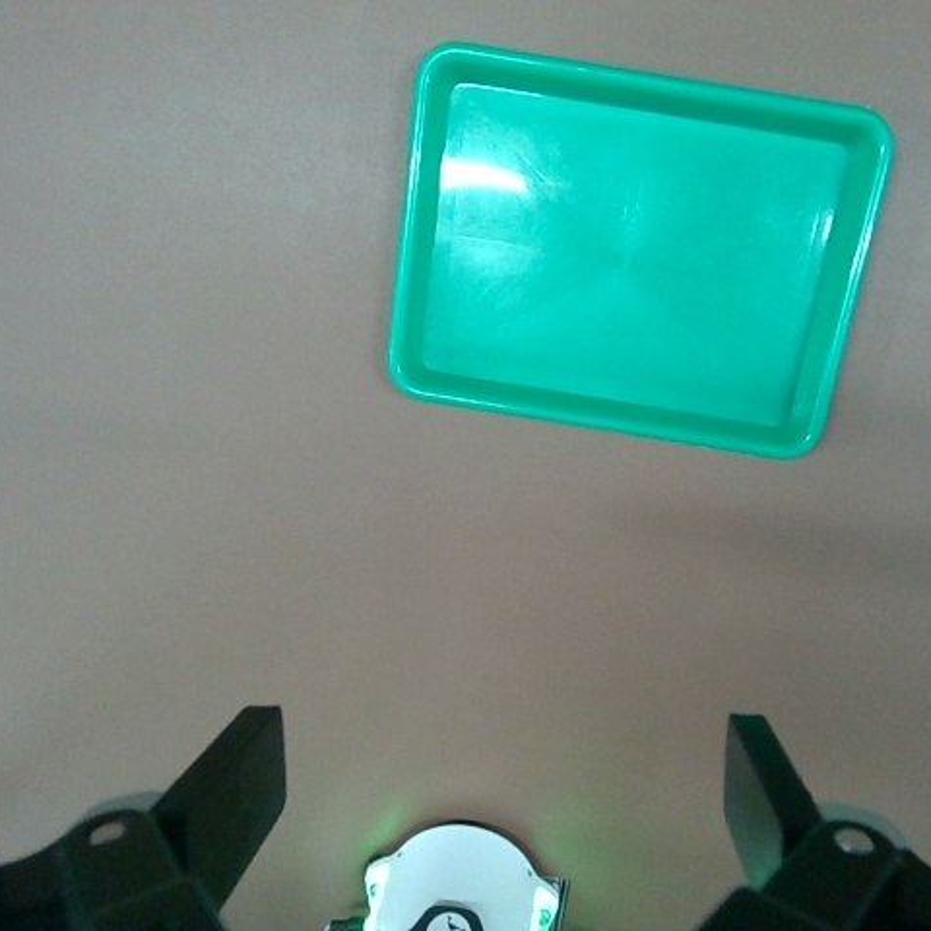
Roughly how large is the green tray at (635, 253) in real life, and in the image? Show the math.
Real size: about 33.6 cm
Edges: (402, 216), (857, 289)
Size in the image = sqrt((857 - 402)^2 + (289 - 216)^2) = 461 px
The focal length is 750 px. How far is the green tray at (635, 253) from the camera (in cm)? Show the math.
Depth = focal length * real size / size in the image = 750 * 33.6 / 461 = 54.7 cm
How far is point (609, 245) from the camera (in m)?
0.567
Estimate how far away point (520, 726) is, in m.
0.684
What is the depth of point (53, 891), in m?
0.099
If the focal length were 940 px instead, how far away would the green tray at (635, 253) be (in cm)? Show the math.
Depth = focal length * real size / size in the image = 940 * 33.6 / 461 = 68.5 cm
